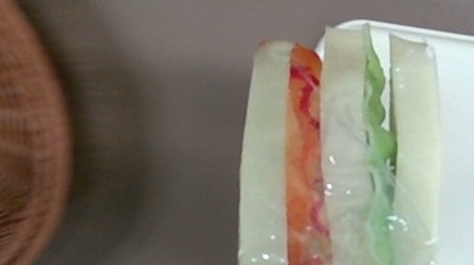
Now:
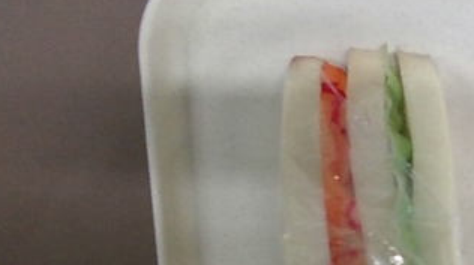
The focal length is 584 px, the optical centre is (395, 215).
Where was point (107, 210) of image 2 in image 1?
hidden
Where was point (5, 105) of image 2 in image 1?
[237, 77]
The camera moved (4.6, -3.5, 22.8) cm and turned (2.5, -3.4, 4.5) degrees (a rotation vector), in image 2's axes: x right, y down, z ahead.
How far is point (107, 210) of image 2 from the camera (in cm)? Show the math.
In image 1: hidden, so can't triangulate
Depth by eye ≈ 22.3 cm
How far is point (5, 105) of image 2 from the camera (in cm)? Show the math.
In image 1: (237, 77)
Lens distortion: small
With the camera's turn undone = (237, 77) rotated by (-2.5, 3.4, -4.5) degrees = (266, 117)
Disparity in x = 266 − 5 = 261 px
Pixels from centre = 266 − 395 = -129 px
Depth = (focal length × move right − pixels from centre × move ahead) / disparity = (584 × 4.6 − (-129) × 22.8) / 261 = (2686.4 − (-2941.2)) / 261 = 5627.6 / 261 = 21.6 cm
